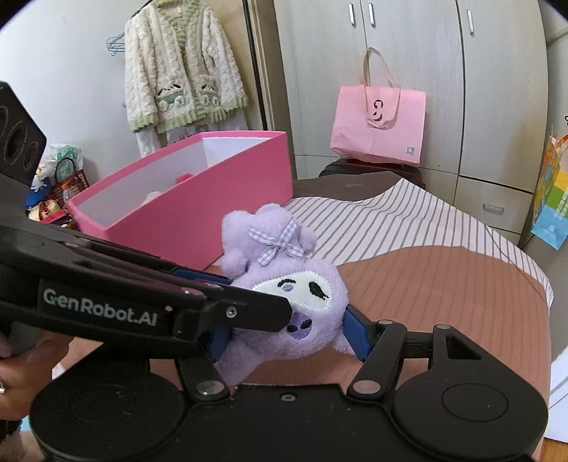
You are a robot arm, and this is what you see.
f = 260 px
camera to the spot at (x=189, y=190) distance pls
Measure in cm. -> The depth is 25.3 centimeters.
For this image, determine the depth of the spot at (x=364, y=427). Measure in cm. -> 4.4 centimeters or so.
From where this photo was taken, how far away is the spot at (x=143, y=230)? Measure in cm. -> Depth: 22.1 centimeters.
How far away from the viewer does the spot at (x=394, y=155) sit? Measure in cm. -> I'd say 75.8 centimeters.
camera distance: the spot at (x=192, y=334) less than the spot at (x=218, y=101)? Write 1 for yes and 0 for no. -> 1
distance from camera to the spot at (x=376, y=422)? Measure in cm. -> Somewhere near 4.5 centimeters.
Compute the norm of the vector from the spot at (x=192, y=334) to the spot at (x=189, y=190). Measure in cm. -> I'd say 20.8 centimeters.
